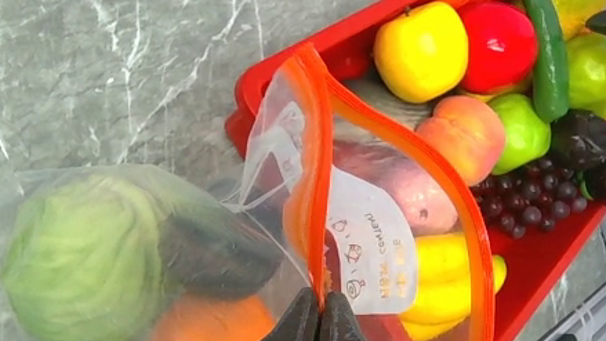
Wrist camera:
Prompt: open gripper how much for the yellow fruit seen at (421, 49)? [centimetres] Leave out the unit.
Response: 7.5

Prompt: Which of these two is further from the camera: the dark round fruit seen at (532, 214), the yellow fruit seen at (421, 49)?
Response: dark round fruit

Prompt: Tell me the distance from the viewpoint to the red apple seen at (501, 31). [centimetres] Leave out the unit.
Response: 44.7

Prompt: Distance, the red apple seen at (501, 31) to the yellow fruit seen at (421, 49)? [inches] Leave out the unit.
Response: 3.3

